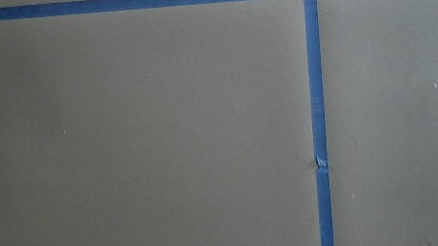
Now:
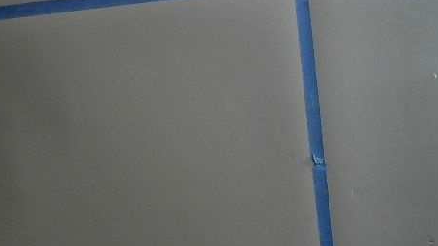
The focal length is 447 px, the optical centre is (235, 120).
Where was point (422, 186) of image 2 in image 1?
[420, 191]
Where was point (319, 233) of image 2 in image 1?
[320, 233]
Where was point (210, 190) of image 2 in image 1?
[218, 188]
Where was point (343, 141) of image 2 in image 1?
[346, 145]
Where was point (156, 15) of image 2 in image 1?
[172, 20]
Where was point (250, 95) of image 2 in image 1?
[258, 98]
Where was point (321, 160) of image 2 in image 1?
[324, 163]
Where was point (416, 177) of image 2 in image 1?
[414, 182]
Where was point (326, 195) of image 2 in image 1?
[328, 197]
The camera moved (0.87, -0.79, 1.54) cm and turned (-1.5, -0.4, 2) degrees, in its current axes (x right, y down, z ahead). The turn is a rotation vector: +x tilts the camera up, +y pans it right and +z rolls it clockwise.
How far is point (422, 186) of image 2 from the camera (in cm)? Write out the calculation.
Same point in image 1: (420, 191)
Lens distortion: small
Corrected for the turn = (420, 191) rotated by (1.5, 0.4, -2) degrees = (425, 173)
Disparity in y = 173 − 186 = -13 px
Pixels from centre = 173 − 120 = 53 px
Depth = (focal length × move down − pixels from centre × move ahead) ÷ disparity = (447 × (-0.79) − 53 × 1.54) ÷ (-13) = (-353.13 − 81.62) ÷ (-13) = -434.75 ÷ (-13) = 33.4 cm
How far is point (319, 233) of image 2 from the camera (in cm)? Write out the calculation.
Same point in image 1: (320, 233)
Lens distortion: small
Corrected for the turn = (320, 233) rotated by (1.5, 0.4, -2) degrees = (326, 218)
Disparity in y = 218 − 233 = -15 px
Pixels from centre = 218 − 120 = 98 px
Depth = (focal length × move down − pixels from centre × move ahead) ÷ disparity = (447 × (-0.79) − 98 × 1.54) ÷ (-15) = (-353.13 − 150.92) ÷ (-15) = -504.05 ÷ (-15) = 33.6 cm
